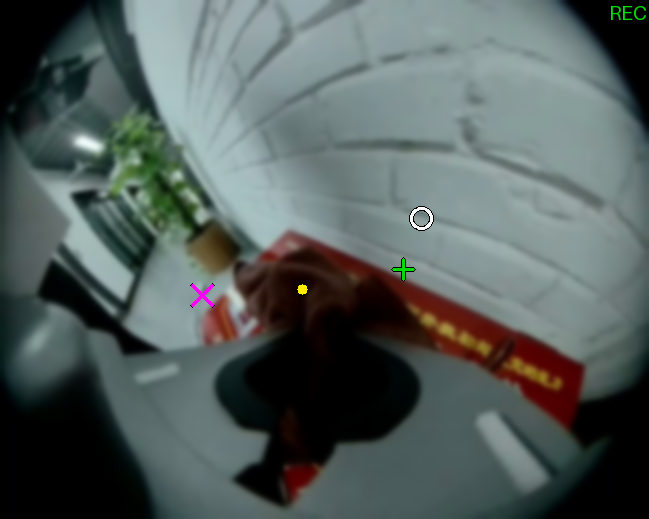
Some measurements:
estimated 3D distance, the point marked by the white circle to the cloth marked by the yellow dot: 12.2 centimeters
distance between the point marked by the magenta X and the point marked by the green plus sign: 146.8 centimeters
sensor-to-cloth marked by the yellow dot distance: 10.7 centimeters
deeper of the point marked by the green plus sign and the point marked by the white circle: the point marked by the green plus sign
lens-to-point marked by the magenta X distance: 106.5 centimeters
